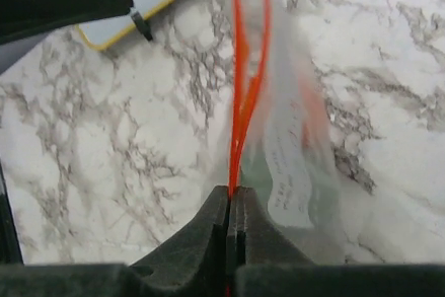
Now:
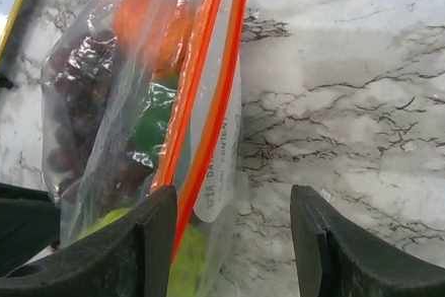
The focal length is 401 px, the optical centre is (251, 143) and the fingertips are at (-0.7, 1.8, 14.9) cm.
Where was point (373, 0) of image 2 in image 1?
[438, 223]
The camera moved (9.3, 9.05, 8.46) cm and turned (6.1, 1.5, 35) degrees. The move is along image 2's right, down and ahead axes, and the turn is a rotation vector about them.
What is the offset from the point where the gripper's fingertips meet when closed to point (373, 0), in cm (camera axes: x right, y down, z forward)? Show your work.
Match in image 1: (438, 223)
Lens distortion: small
Without the rotation = (438, 223) rotated by (-6.1, -1.5, -35) degrees = (452, 144)
Disparity in y = 144 − 0 = 144 px
Pixels from centre = 144 − 143 = 1 px
Depth = (focal length × move down − pixels from centre × move ahead) ÷ disparity = (401 × 9.05 − 1 × 8.46) ÷ 144 = (3629.05 − 8.46) ÷ 144 = 3620.59 ÷ 144 = 25.1 cm
Right of the camera = (x − centre x) × depth ÷ focal length = (373 − 251) × 25.1 ÷ 401 = 7.6 cm
Down from the camera = (y − centre y) × depth ÷ focal length = (0 − 143) × 25.1 ÷ 401 = -9.0 cm
Offset = (right, down, depth) − fingertips = (7.6, -9.0, 25.1) − (-0.7, 1.8, 14.9) = (8.3, -10.8, 10.2) cm
Between the fingers? no
